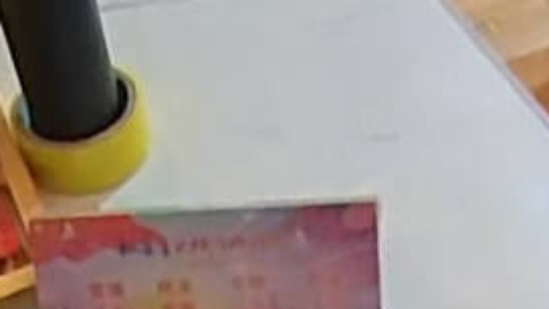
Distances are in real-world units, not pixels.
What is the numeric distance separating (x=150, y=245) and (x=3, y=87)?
0.295m

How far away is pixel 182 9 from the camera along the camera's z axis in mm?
991

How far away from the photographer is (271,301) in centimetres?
70.5

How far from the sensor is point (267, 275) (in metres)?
0.698

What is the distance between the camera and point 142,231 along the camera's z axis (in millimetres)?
691

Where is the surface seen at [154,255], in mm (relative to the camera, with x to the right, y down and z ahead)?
(-70, 59, 698)

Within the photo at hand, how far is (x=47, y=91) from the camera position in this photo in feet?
2.653

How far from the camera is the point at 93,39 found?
0.798 metres

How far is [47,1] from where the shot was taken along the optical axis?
75.9 centimetres

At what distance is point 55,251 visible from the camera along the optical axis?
2.293 feet

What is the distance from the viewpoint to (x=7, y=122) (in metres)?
0.851

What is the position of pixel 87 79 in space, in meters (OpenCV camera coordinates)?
(-0.127, -0.051, 0.817)

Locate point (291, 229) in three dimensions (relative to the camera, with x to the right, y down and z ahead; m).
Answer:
(0.010, 0.042, 0.684)
